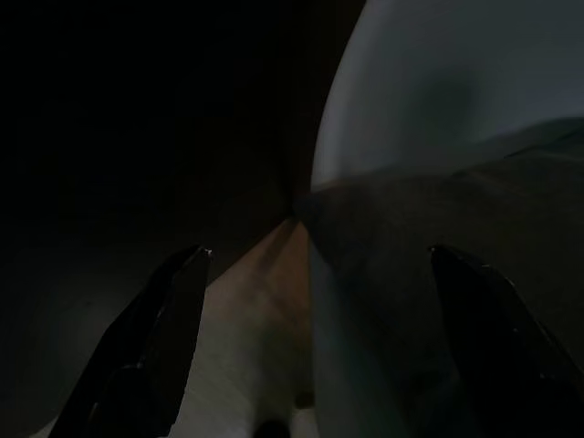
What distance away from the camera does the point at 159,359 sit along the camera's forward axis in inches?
2.95

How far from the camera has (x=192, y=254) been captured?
0.330 ft

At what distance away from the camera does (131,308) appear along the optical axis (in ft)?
0.261

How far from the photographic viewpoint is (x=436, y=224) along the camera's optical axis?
0.175m

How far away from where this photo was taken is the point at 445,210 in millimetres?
181

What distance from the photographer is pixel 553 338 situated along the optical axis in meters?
0.071

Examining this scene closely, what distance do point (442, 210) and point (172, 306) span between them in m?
0.142

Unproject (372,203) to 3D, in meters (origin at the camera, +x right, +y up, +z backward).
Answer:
(0.041, 0.007, -0.201)

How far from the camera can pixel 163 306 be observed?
0.079 m

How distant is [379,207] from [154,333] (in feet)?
0.475

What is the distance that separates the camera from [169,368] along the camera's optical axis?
0.264 ft

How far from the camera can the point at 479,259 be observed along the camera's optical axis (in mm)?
95

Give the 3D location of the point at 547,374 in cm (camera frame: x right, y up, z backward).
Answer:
(4.5, -2.8, -6.6)

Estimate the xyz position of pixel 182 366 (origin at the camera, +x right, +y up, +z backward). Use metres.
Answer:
(-0.028, -0.036, -0.091)
